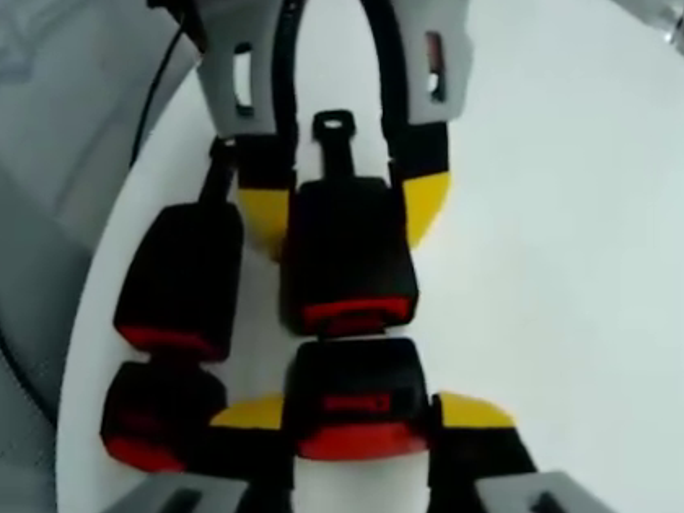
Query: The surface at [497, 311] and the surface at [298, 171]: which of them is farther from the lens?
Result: The surface at [298, 171].
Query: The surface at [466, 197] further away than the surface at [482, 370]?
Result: Yes.
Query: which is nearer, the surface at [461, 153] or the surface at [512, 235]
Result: The surface at [512, 235].
